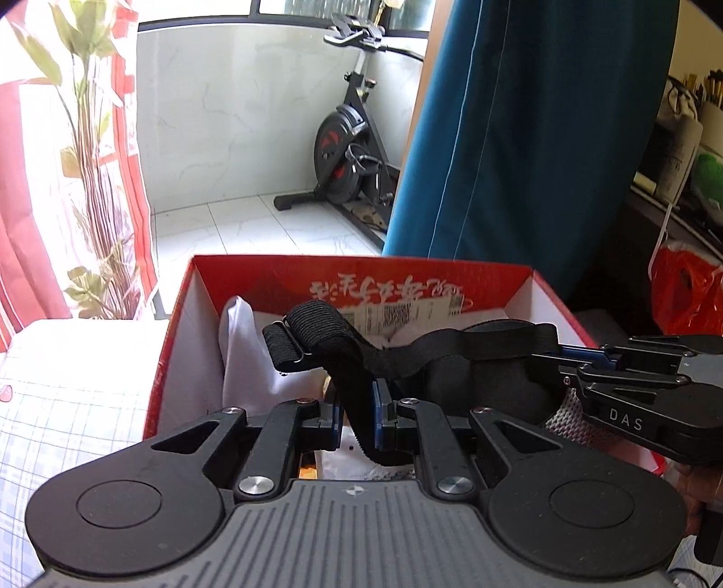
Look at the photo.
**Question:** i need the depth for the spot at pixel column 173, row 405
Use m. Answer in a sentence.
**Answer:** The camera is separated from the spot at pixel column 173, row 405 by 0.153 metres.

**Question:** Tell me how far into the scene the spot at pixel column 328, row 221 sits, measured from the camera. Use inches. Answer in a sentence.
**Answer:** The spot at pixel column 328, row 221 lies at roughly 65.8 inches from the camera.

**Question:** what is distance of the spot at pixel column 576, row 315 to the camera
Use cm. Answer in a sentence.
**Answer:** The range from the camera to the spot at pixel column 576, row 315 is 49.2 centimetres.

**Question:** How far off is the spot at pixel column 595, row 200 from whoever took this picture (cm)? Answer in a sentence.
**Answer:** From where the picture was taken, the spot at pixel column 595, row 200 is about 32.5 centimetres away.

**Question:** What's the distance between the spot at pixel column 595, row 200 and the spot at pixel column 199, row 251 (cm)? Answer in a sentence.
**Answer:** A straight line from the spot at pixel column 595, row 200 to the spot at pixel column 199, row 251 would be 142.6 centimetres long.

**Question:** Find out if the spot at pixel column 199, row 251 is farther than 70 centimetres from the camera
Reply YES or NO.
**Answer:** YES

